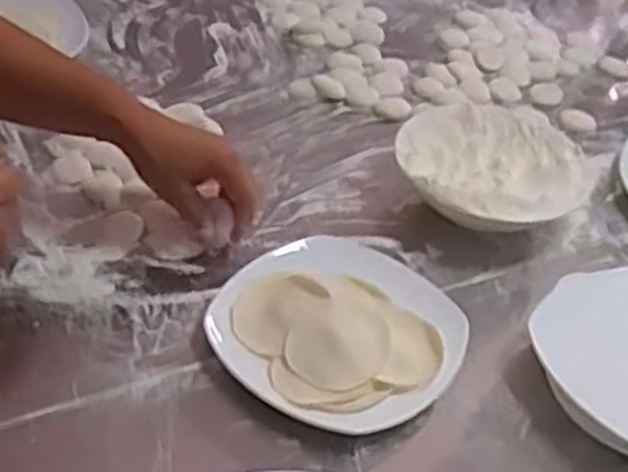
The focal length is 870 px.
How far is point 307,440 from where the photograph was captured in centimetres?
58.7

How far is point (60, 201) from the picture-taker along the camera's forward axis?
75.1cm

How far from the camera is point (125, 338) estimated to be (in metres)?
0.64

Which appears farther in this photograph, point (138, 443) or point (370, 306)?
point (370, 306)

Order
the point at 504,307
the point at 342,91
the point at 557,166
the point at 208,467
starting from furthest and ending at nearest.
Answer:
the point at 342,91 → the point at 557,166 → the point at 504,307 → the point at 208,467

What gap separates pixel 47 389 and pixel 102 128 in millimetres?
207

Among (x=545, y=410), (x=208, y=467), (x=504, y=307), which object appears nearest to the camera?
(x=208, y=467)

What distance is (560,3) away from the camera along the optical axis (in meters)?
1.18

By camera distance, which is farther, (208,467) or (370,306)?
(370,306)

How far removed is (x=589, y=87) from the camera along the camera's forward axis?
100.8 centimetres

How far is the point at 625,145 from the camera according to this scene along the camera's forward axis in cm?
89.6

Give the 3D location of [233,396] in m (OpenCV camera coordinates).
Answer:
(-0.057, 0.114, 0.615)

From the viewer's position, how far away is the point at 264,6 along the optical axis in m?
1.07

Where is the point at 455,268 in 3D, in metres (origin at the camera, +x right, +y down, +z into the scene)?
(0.120, 0.028, 0.740)

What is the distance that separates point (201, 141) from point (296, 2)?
1.527 feet

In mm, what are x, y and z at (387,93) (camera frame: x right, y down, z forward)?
(79, -153, 938)

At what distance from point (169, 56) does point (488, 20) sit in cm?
40.8

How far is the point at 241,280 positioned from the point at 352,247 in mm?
104

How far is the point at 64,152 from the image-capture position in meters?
0.80

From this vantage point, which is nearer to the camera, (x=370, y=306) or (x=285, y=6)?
(x=370, y=306)

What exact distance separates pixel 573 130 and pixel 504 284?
0.863ft

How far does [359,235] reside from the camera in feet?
2.49

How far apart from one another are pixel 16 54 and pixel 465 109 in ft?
1.35
